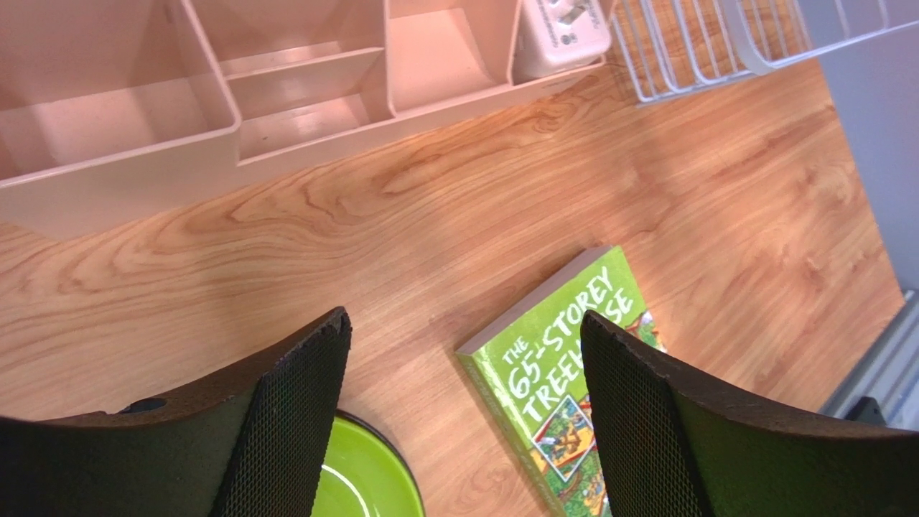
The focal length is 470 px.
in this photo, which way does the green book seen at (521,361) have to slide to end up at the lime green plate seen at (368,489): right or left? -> Left
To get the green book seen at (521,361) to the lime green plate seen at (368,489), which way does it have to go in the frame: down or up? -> Down
